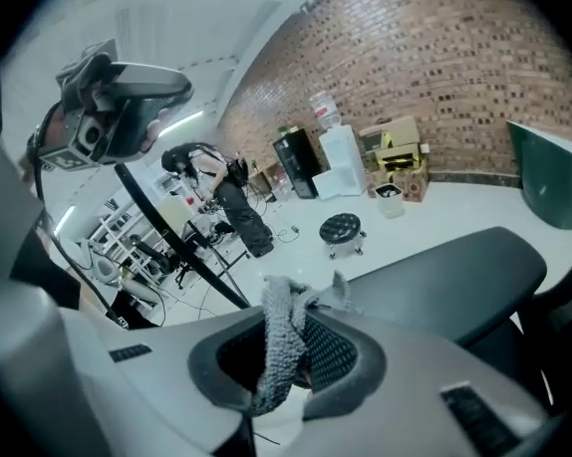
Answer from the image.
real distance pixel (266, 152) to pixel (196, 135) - 2.30 meters.
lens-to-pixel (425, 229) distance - 0.92 meters.
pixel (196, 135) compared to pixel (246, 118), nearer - Pixel (246, 118).
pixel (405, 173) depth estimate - 1.14 meters.
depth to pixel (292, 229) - 1.90 meters.
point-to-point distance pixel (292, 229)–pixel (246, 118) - 2.62 meters.
